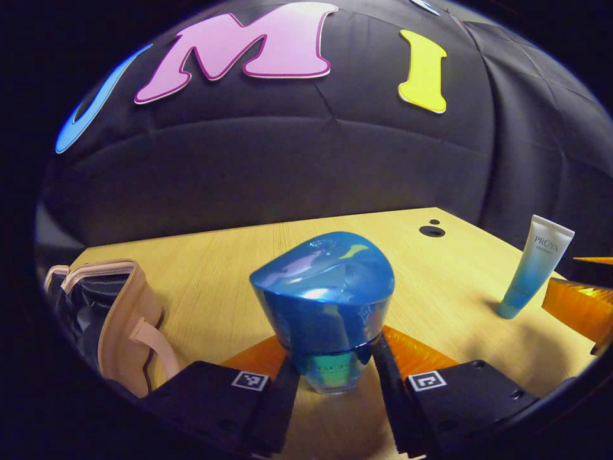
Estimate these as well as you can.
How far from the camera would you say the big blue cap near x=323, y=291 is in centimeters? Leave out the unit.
6.4
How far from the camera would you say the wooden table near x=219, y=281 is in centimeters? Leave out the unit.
26.1
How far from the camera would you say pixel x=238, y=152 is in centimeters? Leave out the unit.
32.1
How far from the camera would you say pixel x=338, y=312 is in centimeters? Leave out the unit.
6.3
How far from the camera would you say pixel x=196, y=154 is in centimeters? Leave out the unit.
30.4
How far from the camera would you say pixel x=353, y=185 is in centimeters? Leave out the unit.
40.5
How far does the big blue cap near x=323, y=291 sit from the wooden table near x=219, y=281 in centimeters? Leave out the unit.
24.3
